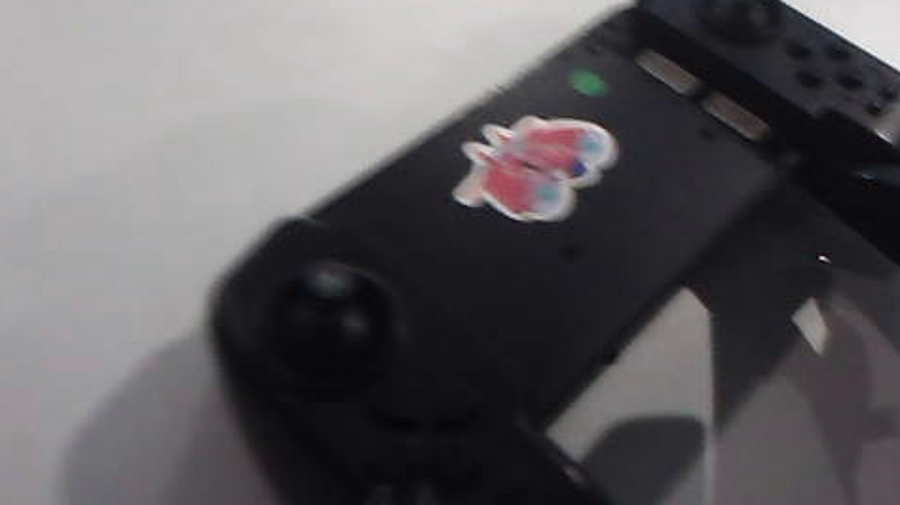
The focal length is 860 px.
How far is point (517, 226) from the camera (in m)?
0.224
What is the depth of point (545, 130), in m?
0.247
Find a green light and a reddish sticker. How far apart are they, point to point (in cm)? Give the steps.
Green light: at (587, 80), depth ≈ 26.3 cm
Reddish sticker: at (528, 173), depth ≈ 23.6 cm
Gap across the image ≈ 3.5 cm
Depth gap = 26.3 − 23.6 = 2.7 cm
Straight-line distance = √(gap across the image² + depth gap²) = √(3.5² + 2.7²) = 4.4 cm
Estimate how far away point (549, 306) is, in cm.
21.3
